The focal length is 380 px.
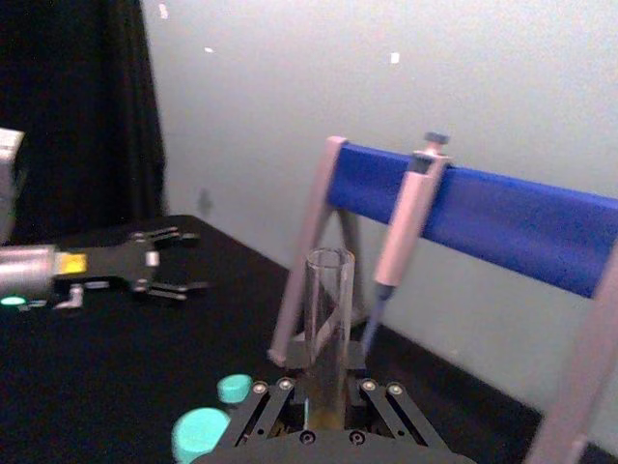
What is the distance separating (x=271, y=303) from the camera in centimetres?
59.5

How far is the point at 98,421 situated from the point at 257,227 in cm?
44.5

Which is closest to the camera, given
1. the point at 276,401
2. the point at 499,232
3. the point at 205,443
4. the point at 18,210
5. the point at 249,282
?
the point at 276,401

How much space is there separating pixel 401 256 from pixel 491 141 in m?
0.18

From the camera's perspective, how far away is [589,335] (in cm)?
24.9

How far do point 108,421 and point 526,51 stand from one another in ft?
1.79

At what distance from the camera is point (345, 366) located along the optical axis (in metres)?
0.14

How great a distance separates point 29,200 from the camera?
846 millimetres

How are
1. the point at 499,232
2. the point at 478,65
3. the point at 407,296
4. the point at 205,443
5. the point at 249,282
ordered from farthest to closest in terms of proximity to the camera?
the point at 249,282 > the point at 407,296 > the point at 478,65 > the point at 499,232 > the point at 205,443

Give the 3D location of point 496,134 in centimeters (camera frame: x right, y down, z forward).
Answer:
(19.9, -10.2, 39.6)

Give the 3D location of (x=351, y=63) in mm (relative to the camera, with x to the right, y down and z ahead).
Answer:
(60, -228, 510)

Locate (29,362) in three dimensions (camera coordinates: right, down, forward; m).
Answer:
(-0.329, 0.154, 0.448)

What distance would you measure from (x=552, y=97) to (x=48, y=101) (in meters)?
0.94

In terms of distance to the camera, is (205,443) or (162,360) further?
(162,360)

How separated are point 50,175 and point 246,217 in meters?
0.48

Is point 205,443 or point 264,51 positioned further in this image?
point 264,51

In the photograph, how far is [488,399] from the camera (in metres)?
0.43

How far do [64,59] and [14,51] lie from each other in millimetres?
87

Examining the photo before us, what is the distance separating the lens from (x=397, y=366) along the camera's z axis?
1.563 ft

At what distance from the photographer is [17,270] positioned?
0.36 meters

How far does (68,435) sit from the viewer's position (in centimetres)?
36.0

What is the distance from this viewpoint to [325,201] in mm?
425

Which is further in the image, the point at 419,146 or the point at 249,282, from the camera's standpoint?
the point at 249,282
